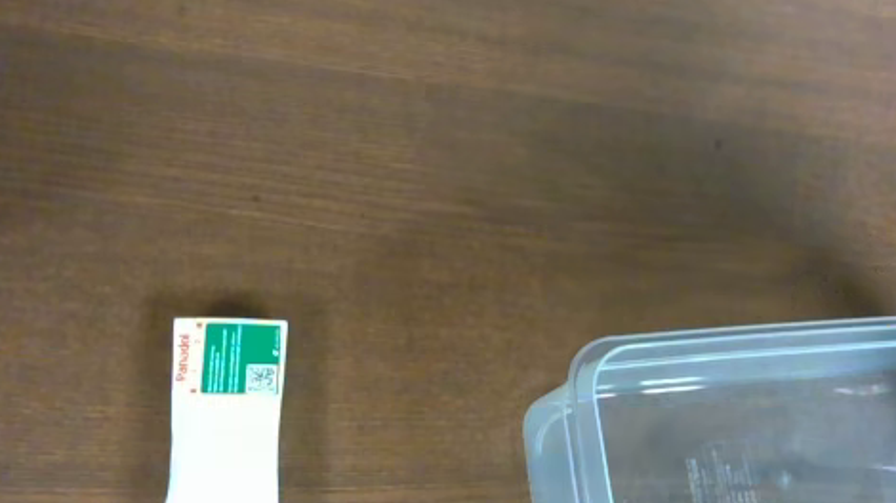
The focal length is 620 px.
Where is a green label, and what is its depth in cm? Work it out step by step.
Pixel: (241, 343)
Edges: (204, 359), (279, 359)
Size in pixels = 279 - 204 = 75 px
Physical size ≈ 3.3 cm
Distance from the camera = focal length · physical size / size in pixels = 620 · 3.3 / 75 = 27.3 cm
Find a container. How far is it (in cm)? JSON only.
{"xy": [816, 422], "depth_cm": 36.0}
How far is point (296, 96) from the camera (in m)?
0.360
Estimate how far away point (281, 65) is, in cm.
36.4
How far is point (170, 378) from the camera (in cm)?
30.3
